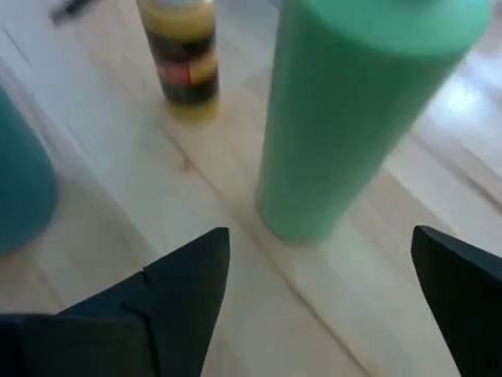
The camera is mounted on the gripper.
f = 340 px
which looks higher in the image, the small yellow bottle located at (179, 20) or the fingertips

The small yellow bottle located at (179, 20) is higher in the image.

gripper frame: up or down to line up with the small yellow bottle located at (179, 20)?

In gripper coordinates, the vertical direction toward the small yellow bottle located at (179, 20) is up.

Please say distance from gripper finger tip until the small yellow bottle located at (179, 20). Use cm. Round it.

The distance separating the small yellow bottle located at (179, 20) from the fingertips is 12 cm.

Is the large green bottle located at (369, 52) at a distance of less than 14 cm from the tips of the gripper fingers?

yes

